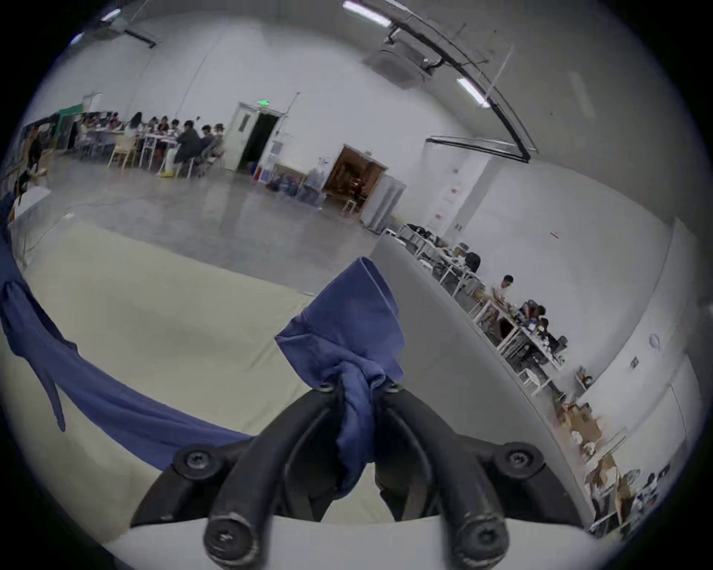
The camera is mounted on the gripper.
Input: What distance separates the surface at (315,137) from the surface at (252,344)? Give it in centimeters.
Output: 639
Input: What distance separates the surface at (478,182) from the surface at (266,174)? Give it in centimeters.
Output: 684
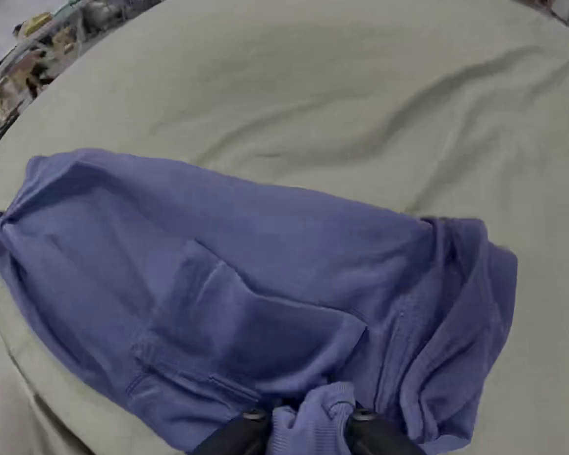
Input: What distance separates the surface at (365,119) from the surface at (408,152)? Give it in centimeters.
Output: 5
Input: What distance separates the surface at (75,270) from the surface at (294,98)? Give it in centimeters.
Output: 25
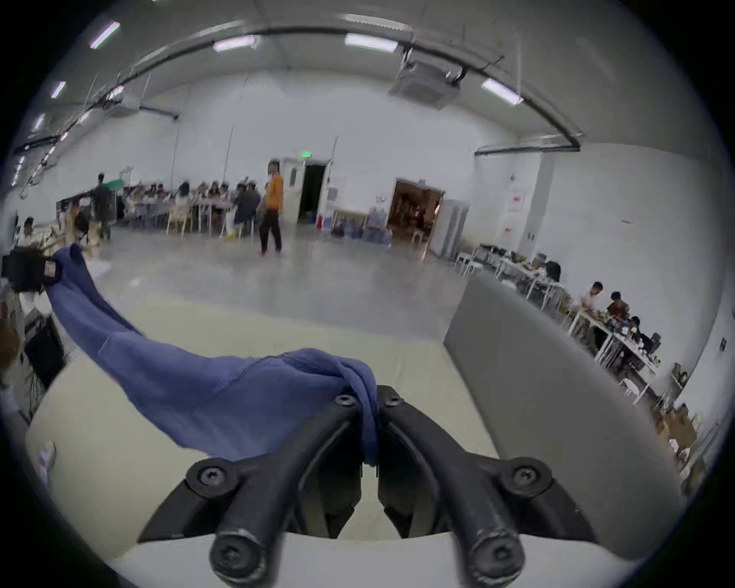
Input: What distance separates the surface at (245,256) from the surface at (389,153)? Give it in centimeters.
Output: 505
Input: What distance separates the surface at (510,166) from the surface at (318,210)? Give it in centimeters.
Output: 686
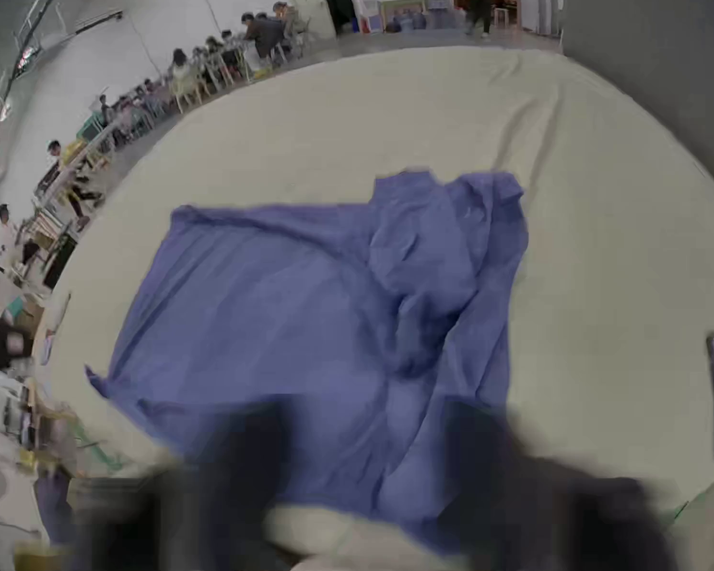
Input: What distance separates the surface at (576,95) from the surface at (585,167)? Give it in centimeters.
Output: 38
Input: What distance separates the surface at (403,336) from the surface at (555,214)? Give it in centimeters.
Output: 24
